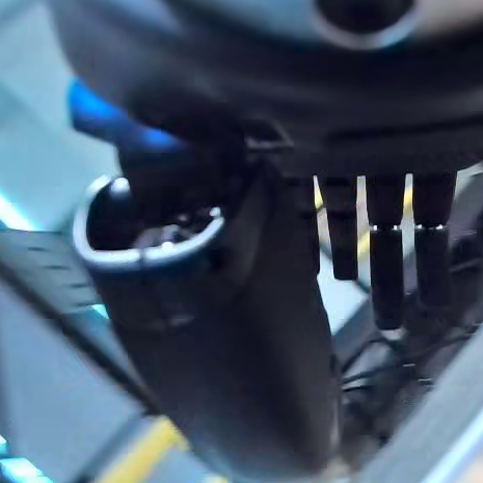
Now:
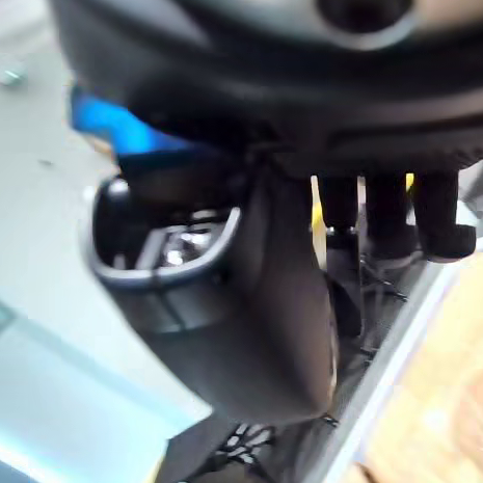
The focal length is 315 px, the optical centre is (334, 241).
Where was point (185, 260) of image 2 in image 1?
moved
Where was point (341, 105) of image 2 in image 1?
on the gripper
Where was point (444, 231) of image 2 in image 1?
moved
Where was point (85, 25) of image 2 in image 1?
on the gripper
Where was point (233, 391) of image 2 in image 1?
on the gripper
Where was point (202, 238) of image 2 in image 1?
moved
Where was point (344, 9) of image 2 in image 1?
on the gripper
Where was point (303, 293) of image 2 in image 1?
on the gripper
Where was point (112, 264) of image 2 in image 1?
on the gripper
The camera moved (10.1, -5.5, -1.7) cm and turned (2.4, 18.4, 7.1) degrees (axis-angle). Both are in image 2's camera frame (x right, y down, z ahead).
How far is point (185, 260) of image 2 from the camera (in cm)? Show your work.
Match in image 1: it moved, so can't triangulate
Estimated depth ≈ 5.0 cm
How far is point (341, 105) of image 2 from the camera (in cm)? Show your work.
Match in image 1: it moves with the camera, so can't triangulate
Estimated depth ≈ 4.9 cm
